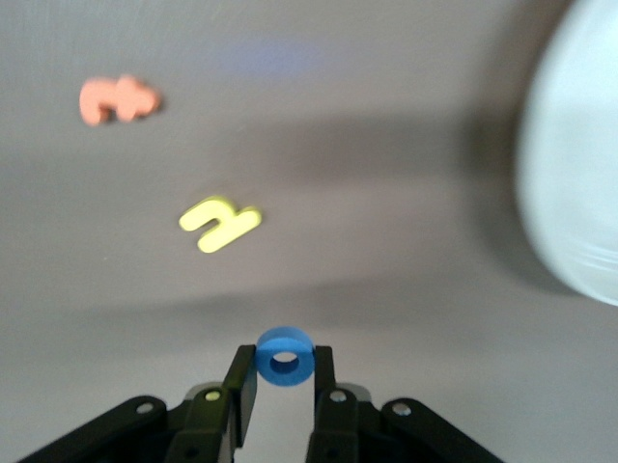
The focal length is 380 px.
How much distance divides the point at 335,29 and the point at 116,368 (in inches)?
8.73

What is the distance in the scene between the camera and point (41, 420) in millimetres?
236

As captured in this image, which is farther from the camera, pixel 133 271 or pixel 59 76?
pixel 133 271

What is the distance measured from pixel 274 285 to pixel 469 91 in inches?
5.37

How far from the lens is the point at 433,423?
103 millimetres

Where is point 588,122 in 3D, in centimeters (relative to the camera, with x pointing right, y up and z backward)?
(13.0, 5.2, -17.3)

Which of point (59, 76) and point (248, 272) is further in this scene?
point (248, 272)

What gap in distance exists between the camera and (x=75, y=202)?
7.12 inches

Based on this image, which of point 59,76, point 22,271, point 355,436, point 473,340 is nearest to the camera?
point 355,436

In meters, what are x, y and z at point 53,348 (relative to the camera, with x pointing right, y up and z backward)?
(-0.150, -0.067, -0.215)

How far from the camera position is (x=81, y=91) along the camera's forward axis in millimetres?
155

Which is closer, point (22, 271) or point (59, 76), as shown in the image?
point (59, 76)

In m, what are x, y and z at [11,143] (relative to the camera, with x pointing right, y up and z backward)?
(-0.136, 0.041, -0.168)

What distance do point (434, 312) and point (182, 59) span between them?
18.5cm

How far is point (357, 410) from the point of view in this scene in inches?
4.42

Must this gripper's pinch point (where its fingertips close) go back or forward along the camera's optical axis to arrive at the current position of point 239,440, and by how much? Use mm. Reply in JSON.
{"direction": "back", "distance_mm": 36}

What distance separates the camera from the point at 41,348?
214 mm

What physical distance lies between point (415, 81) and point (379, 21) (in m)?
0.030

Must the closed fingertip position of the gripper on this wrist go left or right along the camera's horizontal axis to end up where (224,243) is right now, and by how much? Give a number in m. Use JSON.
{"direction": "left", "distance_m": 0.033}

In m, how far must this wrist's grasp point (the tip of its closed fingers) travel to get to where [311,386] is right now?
0.085

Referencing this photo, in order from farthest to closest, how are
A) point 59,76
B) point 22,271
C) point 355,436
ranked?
point 22,271, point 59,76, point 355,436

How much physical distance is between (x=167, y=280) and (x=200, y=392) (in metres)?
0.095

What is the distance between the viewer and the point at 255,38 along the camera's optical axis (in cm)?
15.7

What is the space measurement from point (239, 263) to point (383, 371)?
116mm

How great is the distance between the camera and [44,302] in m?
0.202

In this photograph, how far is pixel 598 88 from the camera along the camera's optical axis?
0.167 metres

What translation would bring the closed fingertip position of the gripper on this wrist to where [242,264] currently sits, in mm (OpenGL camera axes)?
(-26, 43, -36)
